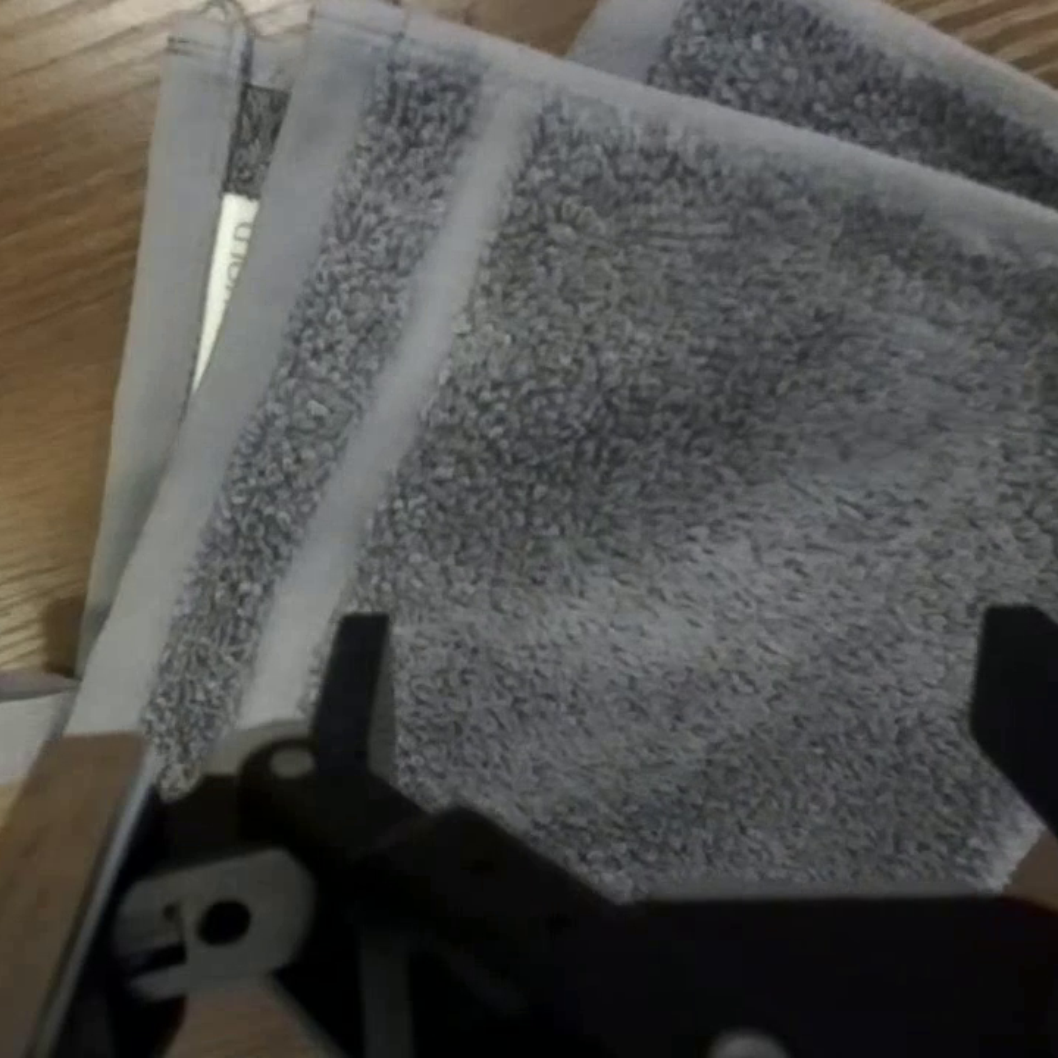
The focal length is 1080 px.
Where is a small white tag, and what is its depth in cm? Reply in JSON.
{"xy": [235, 207], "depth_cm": 18.8}
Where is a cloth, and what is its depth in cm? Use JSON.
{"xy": [706, 398], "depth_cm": 19.2}
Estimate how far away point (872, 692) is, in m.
0.209
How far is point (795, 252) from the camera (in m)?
0.183
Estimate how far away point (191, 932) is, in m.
0.111
